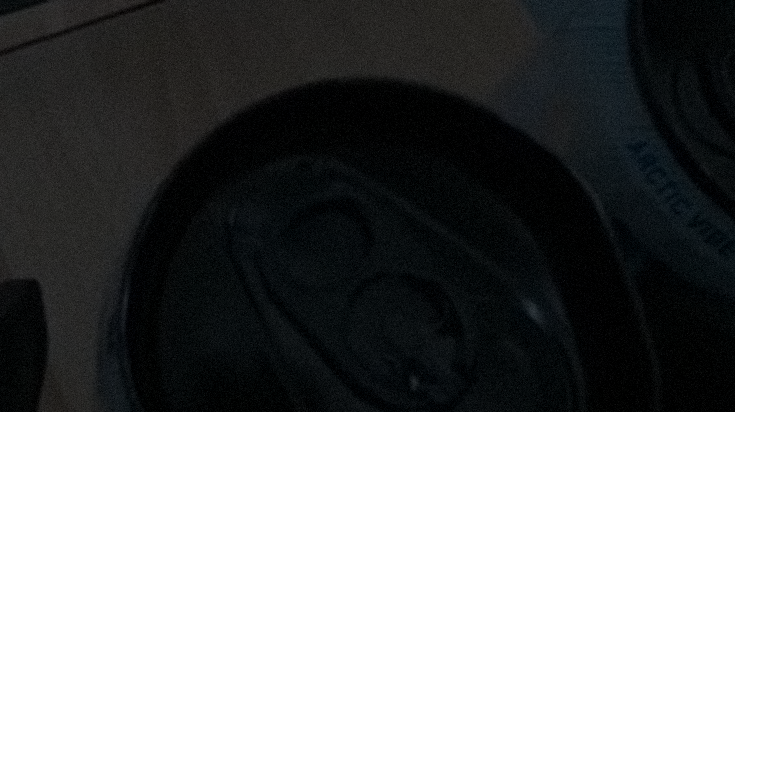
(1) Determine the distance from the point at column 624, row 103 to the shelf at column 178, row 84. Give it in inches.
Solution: I'd say 5.6 in.
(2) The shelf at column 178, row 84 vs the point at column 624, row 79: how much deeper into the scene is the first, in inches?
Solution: Depth difference is 3.8 in.
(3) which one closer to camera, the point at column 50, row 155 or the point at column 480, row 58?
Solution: Looks like the point at column 50, row 155.
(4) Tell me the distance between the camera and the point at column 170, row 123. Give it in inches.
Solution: Somewhere near 9.9 in.
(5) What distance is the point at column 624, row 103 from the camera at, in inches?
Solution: It's 6.3 in away.
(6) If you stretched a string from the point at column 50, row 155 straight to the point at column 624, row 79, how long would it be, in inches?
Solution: I get 6.2 in.
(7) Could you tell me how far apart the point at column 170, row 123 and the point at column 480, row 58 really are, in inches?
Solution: About 4.3 in.
